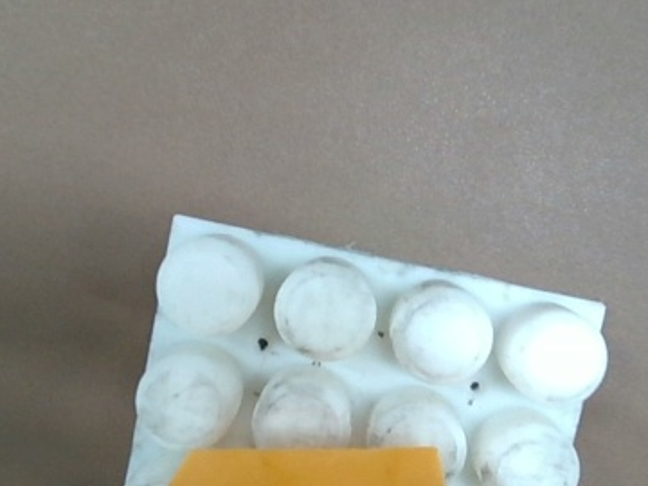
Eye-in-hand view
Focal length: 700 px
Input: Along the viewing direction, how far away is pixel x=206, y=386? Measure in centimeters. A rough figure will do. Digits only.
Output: 18
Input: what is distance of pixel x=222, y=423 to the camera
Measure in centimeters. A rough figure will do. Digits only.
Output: 18
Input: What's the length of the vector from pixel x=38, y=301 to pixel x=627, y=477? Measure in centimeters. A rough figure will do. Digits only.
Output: 18
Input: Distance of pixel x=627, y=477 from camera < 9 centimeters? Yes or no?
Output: No.
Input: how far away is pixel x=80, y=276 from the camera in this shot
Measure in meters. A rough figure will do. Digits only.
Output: 0.21
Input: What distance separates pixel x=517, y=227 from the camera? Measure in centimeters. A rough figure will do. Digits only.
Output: 20
